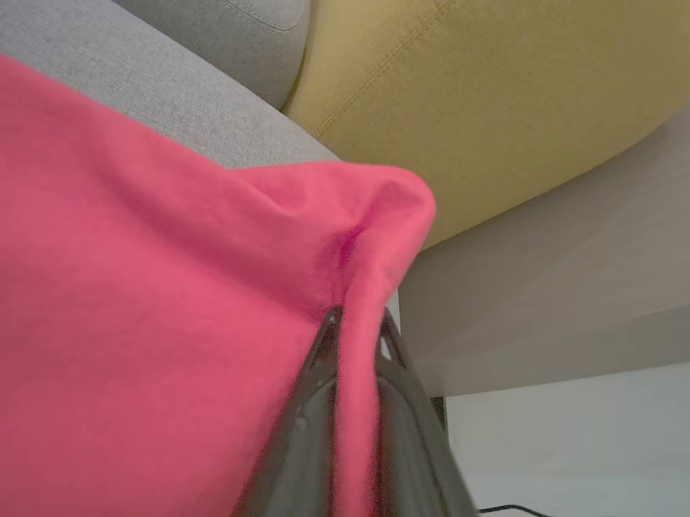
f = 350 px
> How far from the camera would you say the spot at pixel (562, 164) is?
Seen from the camera, the spot at pixel (562, 164) lies at a depth of 41.5 centimetres.
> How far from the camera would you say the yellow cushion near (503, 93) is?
Seen from the camera, the yellow cushion near (503, 93) lies at a depth of 34.4 centimetres.
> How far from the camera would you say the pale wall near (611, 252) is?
Seen from the camera, the pale wall near (611, 252) lies at a depth of 39.6 centimetres.
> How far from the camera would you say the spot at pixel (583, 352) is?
Seen from the camera, the spot at pixel (583, 352) lies at a depth of 45.2 centimetres.
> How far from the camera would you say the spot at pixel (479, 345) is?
Seen from the camera, the spot at pixel (479, 345) lies at a depth of 48.3 centimetres.
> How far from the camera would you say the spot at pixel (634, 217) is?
Seen from the camera, the spot at pixel (634, 217) lies at a depth of 38.9 centimetres.
